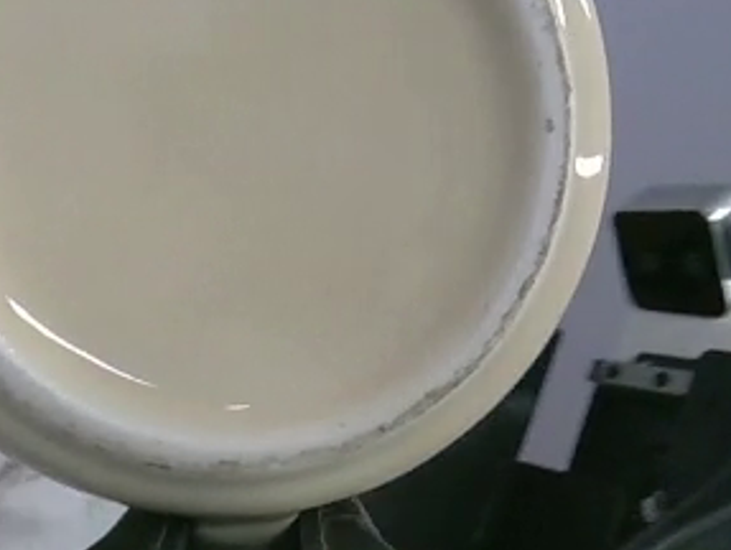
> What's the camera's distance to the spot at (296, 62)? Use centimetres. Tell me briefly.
About 11.1 cm.
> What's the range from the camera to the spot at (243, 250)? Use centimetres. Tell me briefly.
11.1 cm.
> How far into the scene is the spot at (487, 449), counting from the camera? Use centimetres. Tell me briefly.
The camera is 34.8 cm from the spot at (487, 449).
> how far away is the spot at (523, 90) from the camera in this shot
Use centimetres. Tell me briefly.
Roughly 11.3 cm.
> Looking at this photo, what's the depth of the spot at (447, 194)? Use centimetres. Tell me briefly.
It's about 11.3 cm away.
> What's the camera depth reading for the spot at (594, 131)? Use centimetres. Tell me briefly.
11.3 cm or so.
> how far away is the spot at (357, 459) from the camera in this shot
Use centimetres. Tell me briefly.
It's roughly 11.1 cm from the lens.
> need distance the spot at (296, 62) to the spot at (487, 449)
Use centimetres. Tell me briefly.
Roughly 25.6 cm.
